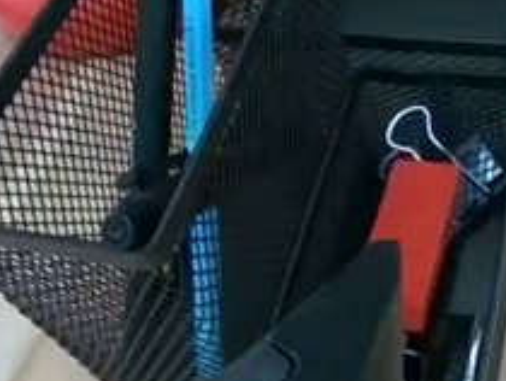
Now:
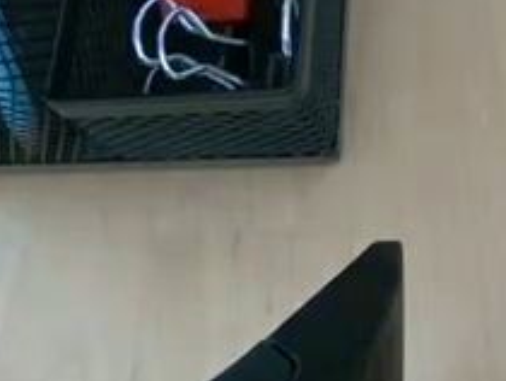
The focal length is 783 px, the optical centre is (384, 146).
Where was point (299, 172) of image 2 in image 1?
out of view
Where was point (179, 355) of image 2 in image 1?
out of view
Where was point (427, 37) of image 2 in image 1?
out of view
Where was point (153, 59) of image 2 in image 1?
hidden
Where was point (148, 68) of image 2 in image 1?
hidden
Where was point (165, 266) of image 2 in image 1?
out of view
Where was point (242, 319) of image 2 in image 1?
out of view
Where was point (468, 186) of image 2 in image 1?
out of view
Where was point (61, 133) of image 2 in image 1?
out of view
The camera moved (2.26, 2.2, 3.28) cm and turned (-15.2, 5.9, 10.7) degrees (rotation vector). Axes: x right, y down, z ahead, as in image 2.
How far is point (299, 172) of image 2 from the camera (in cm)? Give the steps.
Match in image 1: out of view, so can't triangulate
Depth by eye ≈ 18.0 cm
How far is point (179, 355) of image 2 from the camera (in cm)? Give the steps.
Match in image 1: out of view, so can't triangulate
Depth by eye ≈ 16.8 cm
